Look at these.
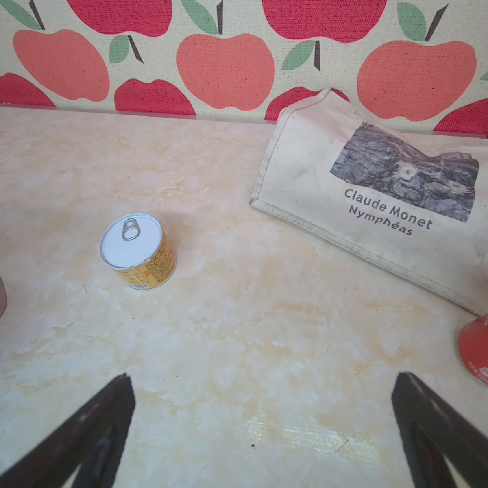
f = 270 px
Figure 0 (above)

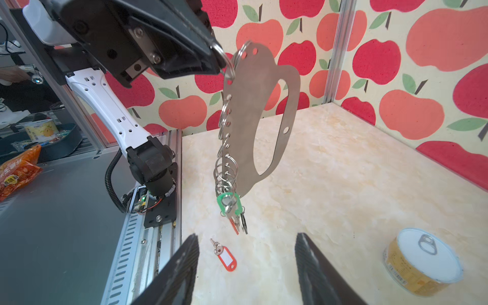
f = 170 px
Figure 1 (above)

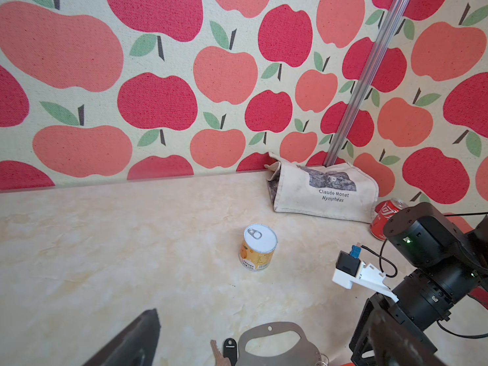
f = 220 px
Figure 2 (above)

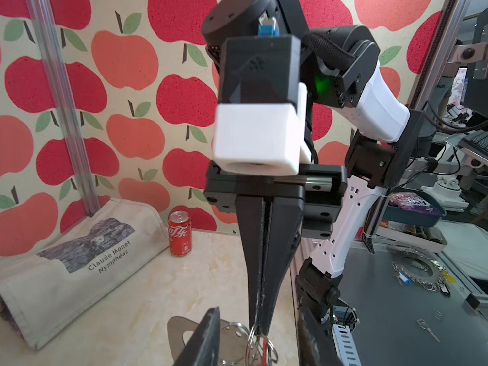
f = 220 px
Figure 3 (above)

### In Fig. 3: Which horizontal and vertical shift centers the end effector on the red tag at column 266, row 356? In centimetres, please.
right by 0.6; down by 5.0

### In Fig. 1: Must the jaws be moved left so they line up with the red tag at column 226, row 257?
Yes

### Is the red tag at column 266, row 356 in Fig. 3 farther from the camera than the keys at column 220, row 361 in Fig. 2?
No

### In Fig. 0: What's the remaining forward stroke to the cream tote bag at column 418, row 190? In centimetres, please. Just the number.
25.2

